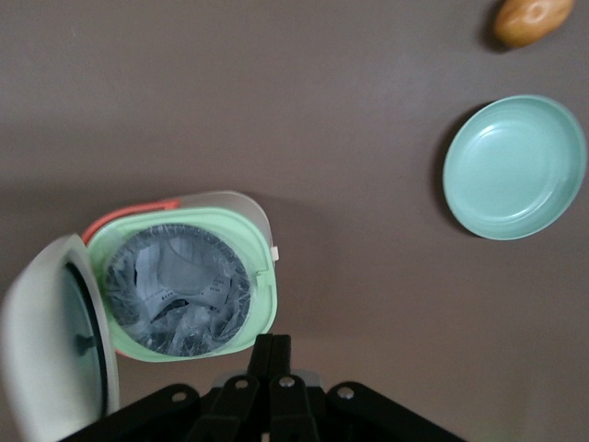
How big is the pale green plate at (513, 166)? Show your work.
True span ≈ 20.0 cm
Edges: (460, 221), (569, 112)
Apparent span = √((569 - 460)² + (221 - 112)²) = 154 px
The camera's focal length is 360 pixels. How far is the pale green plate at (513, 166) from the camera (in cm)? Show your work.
Depth = focal length · true span / apparent span = 360 · 20.0 / 154 = 46.8 cm
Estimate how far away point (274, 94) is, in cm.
47.3
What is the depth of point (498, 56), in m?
0.47
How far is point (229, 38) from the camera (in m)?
0.45
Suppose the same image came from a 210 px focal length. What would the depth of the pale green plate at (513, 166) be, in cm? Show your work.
Depth = focal length · true span / apparent span = 210 · 20.0 / 154 = 27.3 cm
